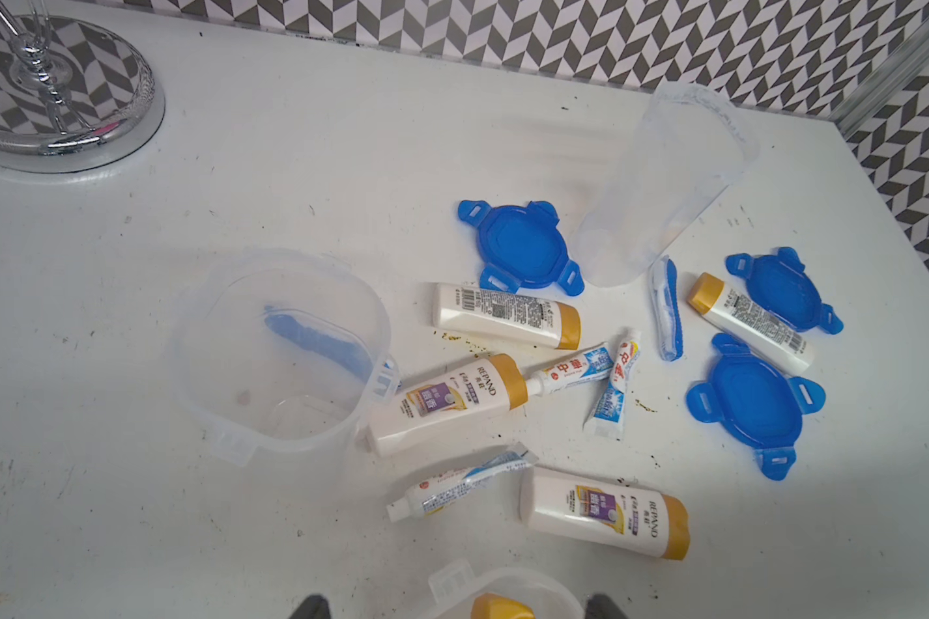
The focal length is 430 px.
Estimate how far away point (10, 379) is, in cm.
27.1
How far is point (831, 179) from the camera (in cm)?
59.2
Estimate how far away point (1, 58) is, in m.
0.345
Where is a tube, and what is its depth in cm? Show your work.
Position in the image: (439, 491)
Opposite edges: (388, 513), (532, 453)
Size in the image = sqrt((532 - 388)^2 + (513 - 453)^2) = 156 px
True size ≈ 11.2 cm
Distance from the camera = focal length * true size / size in the image = 430 * 11.2 / 156 = 30.9 cm
